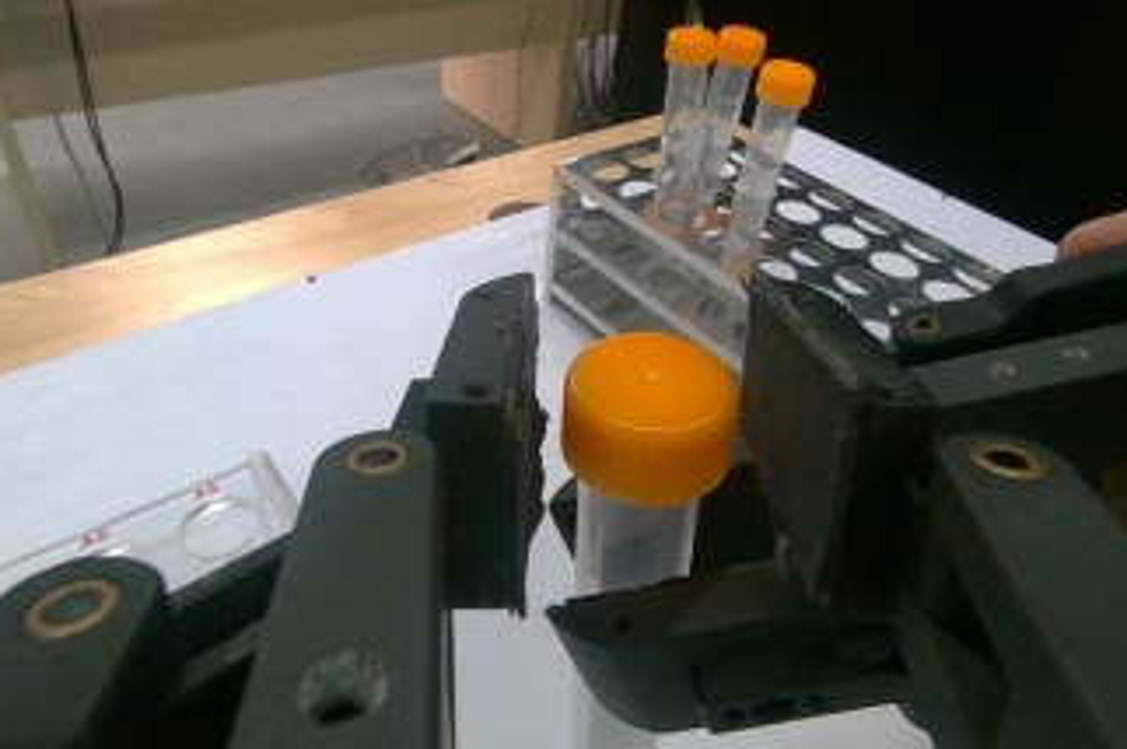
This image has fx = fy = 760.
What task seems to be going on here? Picking up or placing a capped tube
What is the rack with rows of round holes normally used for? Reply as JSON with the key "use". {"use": "holding tubes upright"}
Can you tell whether the orange cap located at (652,418) is broader than 51 mm? Write 1 for yes and 0 for no. 0
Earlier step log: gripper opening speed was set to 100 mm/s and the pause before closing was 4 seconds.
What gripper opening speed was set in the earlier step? 100 mm/s
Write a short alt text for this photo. Robot gripper around an orange-capped tube
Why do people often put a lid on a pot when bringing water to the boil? A lid traps heat and steam, so the water boils sooner.
How far is the orange cap located at (652,418) from me, looking through this camera? Answer in a sentence. The camera is 89 mm from the orange cap located at (652,418).
